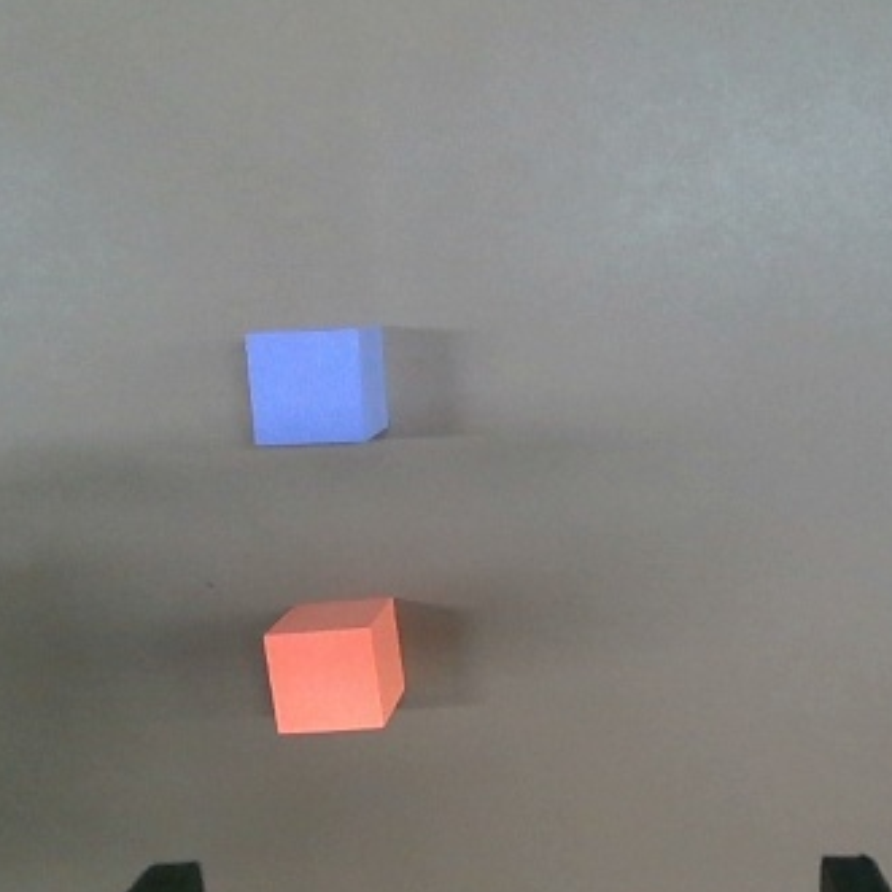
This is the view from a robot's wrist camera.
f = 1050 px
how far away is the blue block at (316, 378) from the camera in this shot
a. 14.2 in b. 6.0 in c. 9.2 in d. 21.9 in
d
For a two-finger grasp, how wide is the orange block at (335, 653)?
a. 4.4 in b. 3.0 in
b
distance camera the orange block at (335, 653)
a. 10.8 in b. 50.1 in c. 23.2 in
c
